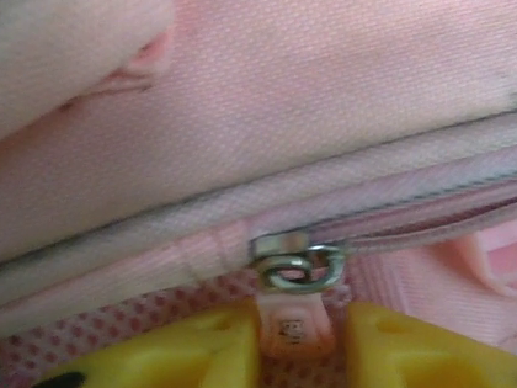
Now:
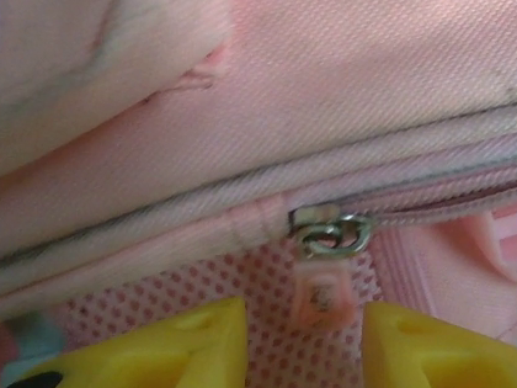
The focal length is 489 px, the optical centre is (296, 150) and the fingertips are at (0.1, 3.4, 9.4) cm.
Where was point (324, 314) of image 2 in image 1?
[296, 347]
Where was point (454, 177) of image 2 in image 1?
[445, 197]
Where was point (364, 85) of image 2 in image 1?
[344, 89]
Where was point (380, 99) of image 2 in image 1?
[363, 106]
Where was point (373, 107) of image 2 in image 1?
[353, 117]
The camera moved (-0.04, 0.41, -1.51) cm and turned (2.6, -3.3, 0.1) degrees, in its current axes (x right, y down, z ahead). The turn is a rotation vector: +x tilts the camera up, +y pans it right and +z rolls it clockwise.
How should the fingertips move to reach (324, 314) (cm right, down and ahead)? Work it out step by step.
In image 1: (296, 347)
Lens distortion: small
Without the rotation = (296, 347) rotated by (-2.6, 3.3, -0.1) degrees = (325, 374)
Disparity in y = 374 - 314 = 60 px
Pixels from centre = 374 - 150 = 224 px
Depth = (focal length × move down - pixels from centre × move ahead) / disparity = (489 × 0.41 - 224 × (-1.51)) / 60 = (200.49 - (-338.24)) / 60 = 538.73 / 60 = 9.0 cm
Right of the camera = (x - centre x) × depth / focal length = (324 - 296) × 9.0 / 489 = 0.5 cm
Down from the camera = (y - centre y) × depth / focal length = (314 - 150) × 9.0 / 489 = 3.0 cm
Offset = (right, down, depth) - fingertips = (0.5, 3.0, 9.0) - (0.1, 3.4, 9.4) = (0.4, -0.4, -0.4) cm
Would closing now pinch that exact spot? yes
